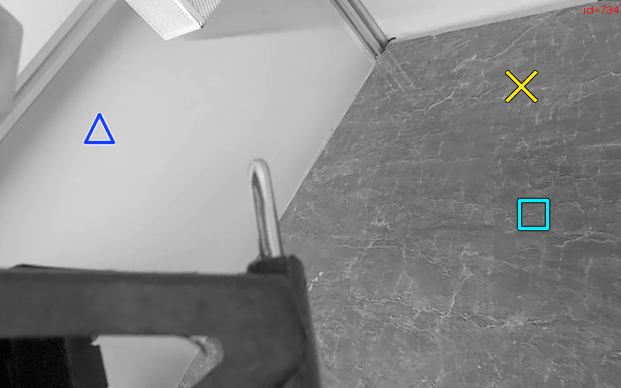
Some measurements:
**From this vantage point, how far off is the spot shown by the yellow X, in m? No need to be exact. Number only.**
0.49

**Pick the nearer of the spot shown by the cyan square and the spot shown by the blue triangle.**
spot shown by the cyan square

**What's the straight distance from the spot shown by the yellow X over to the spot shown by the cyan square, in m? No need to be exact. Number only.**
0.17

